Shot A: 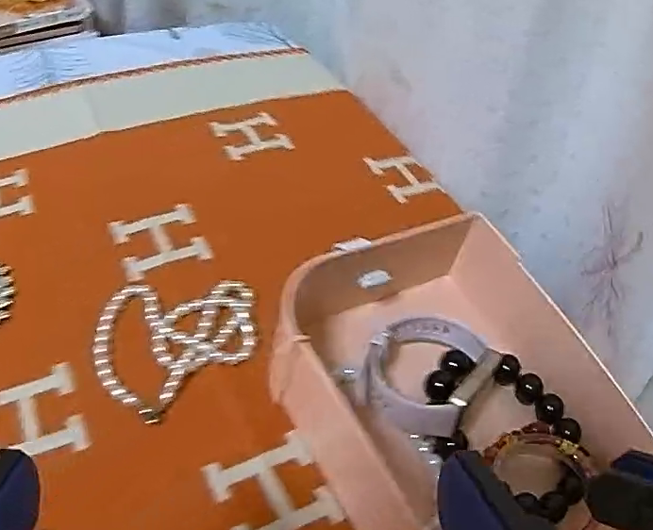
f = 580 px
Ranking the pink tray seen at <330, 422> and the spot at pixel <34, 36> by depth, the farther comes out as the spot at pixel <34, 36>.
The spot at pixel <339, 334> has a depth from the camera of 11.1 inches.
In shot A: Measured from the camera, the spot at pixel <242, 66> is 17.7 inches away.
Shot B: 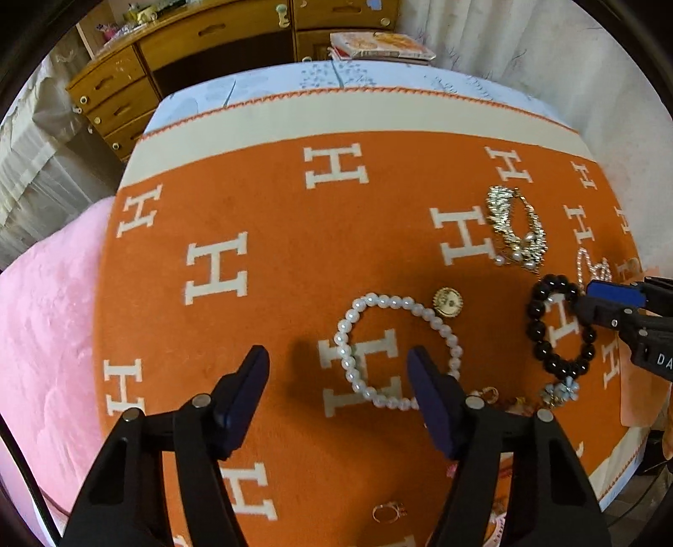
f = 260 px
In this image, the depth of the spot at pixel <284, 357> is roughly 5.6 inches.
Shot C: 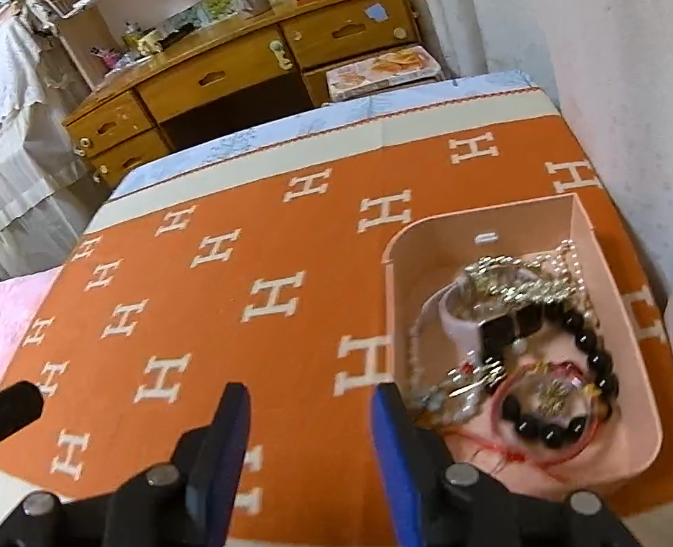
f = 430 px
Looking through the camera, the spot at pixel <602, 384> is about 7.5 inches away.
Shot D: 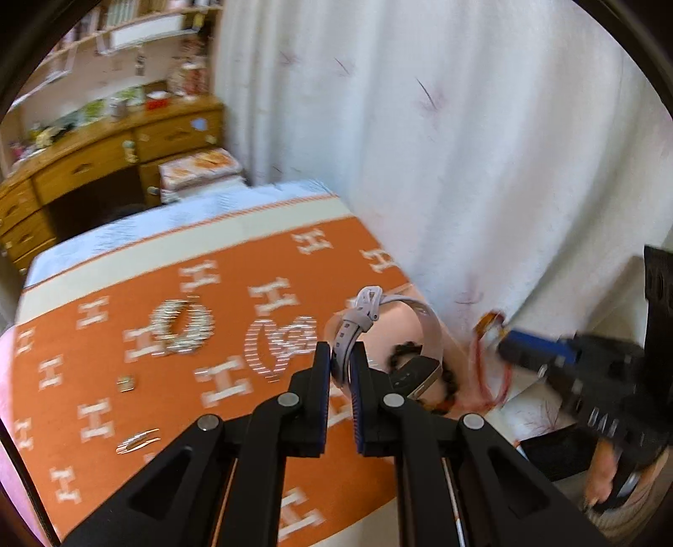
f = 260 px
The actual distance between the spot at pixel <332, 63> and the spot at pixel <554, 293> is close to 20.8 inches.
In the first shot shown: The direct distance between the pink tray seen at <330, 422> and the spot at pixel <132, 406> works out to 3.4 inches.
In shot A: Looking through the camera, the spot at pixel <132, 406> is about 9.1 inches away.
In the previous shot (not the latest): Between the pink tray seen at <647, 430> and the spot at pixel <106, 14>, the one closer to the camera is the pink tray seen at <647, 430>.
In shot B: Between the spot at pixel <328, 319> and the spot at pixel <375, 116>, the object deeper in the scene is the spot at pixel <375, 116>.
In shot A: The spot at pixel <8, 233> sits 11.1 inches from the camera.
